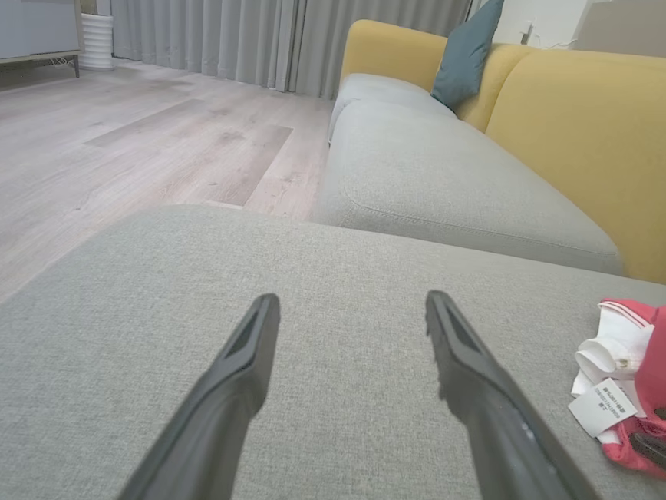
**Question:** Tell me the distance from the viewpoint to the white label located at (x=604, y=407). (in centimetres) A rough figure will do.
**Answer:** It's roughly 24 centimetres from the lens.

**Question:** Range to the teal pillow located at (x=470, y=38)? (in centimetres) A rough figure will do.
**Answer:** The teal pillow located at (x=470, y=38) sits about 170 centimetres away.

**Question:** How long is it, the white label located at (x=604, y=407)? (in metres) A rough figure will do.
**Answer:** I make the white label located at (x=604, y=407) about 0.03 metres.

